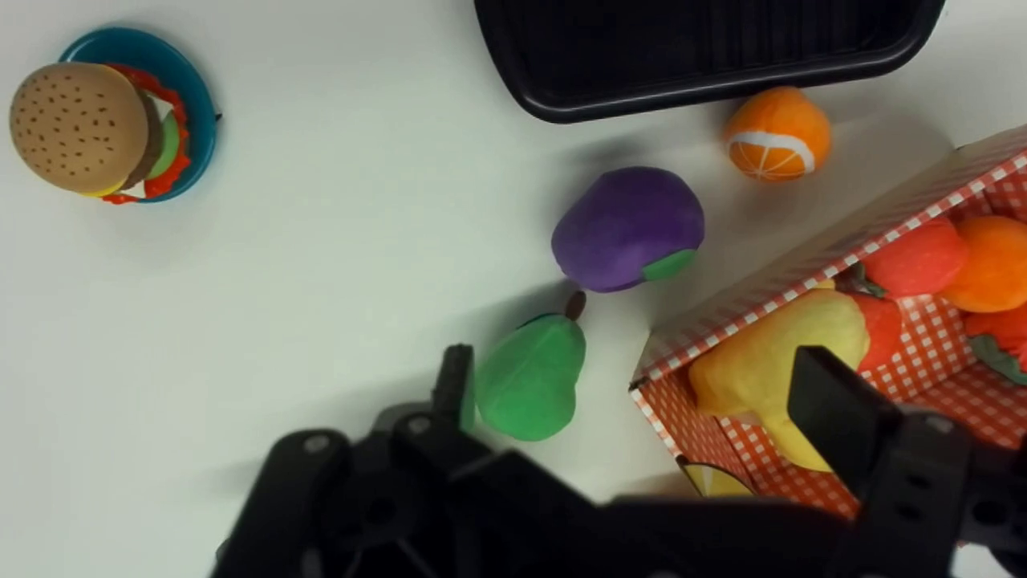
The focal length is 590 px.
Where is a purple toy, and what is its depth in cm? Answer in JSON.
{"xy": [630, 229], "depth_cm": 31.4}
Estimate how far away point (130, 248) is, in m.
0.376
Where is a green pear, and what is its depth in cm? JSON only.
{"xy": [533, 376], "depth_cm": 33.7}
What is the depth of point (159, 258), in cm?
37.8
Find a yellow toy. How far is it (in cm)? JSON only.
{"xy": [746, 376], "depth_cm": 30.8}
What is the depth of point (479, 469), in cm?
9.5
